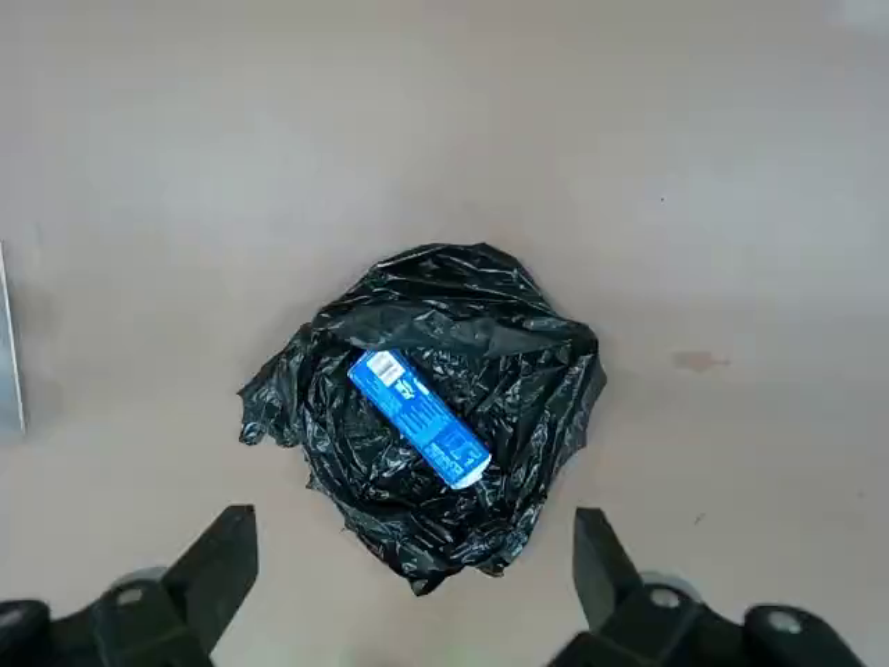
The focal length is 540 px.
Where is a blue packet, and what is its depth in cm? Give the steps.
Position in the image: (418, 420)
Edges: (362, 354), (478, 479)
Size in pixels = √((478 − 362)² + (479 − 354)²) = 171 px
Physical size ≈ 19.0 cm
Distance from the camera = focal length × physical size / size in pixels = 540 × 19.0 / 171 = 60.0 cm
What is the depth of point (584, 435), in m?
0.601
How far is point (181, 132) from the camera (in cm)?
58.3
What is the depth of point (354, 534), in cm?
67.7
